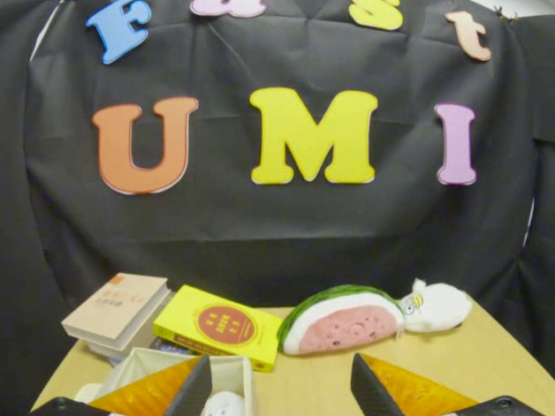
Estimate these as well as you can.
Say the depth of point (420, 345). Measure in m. Approx. 0.526 meters.
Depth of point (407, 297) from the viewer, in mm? Approx. 646 millimeters.
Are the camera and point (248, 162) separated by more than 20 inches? Yes.
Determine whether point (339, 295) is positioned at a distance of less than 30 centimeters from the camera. No.
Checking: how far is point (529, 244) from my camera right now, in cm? Approx. 81.2 centimeters.
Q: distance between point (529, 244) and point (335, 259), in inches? Approx. 33.9 inches.
